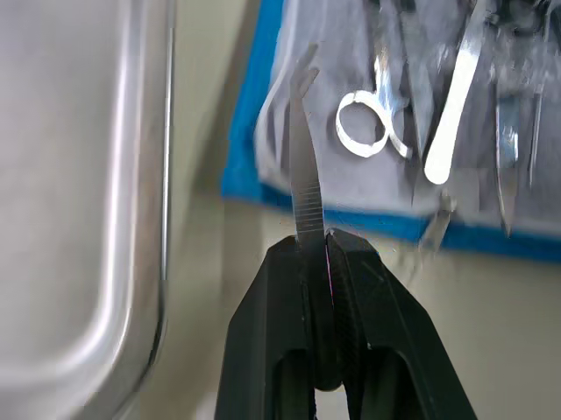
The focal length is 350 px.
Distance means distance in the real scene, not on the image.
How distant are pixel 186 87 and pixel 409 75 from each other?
9.9 cm

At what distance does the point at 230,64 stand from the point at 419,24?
0.09 meters

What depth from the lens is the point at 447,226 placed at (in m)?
0.14

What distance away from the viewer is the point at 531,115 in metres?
0.15

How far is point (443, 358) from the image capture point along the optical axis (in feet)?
0.19

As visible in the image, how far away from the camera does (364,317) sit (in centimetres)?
6.3

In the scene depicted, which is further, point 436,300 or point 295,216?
point 436,300

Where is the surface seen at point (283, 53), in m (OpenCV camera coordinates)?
(0.001, -0.065, 0.142)

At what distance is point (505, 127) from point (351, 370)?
0.14 m

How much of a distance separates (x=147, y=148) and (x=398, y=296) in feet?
0.36

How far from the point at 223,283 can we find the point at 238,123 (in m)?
0.06

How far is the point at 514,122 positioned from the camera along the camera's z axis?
0.493 ft

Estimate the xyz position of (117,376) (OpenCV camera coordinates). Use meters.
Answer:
(-0.053, 0.054, 0.111)

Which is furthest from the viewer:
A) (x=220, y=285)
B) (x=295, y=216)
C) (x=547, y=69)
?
(x=547, y=69)

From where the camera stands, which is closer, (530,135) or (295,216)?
(295,216)

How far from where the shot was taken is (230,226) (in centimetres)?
13.5

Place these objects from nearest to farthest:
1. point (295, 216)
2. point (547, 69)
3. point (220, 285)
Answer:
point (295, 216)
point (220, 285)
point (547, 69)

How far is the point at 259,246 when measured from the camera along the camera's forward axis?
13.3cm

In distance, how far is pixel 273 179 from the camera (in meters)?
0.13

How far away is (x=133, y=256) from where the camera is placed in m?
0.12

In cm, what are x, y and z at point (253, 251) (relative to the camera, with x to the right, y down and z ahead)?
(-1.0, 1.6, 13.3)

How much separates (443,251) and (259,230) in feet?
0.24

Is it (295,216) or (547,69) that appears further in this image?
(547,69)
